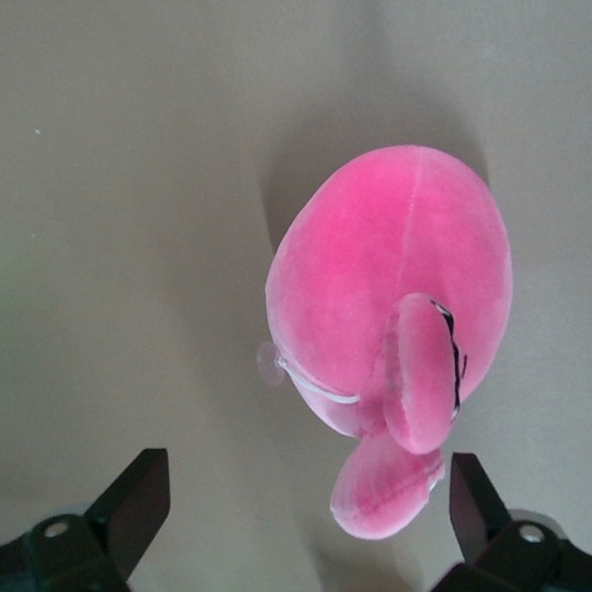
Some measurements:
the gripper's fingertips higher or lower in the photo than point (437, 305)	lower
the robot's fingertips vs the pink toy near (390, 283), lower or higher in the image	lower
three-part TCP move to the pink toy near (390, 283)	right: 3.3cm; up: 6.5cm; forward: 6.2cm
